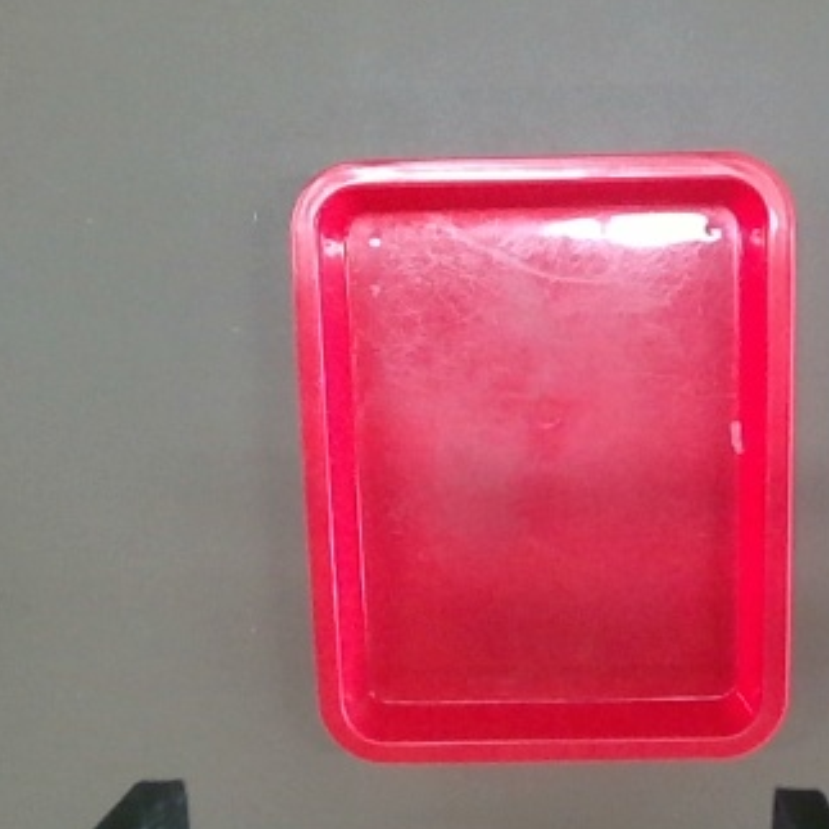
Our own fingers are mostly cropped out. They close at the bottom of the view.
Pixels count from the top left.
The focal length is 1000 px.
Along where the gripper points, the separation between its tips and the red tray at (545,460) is 16 inches.
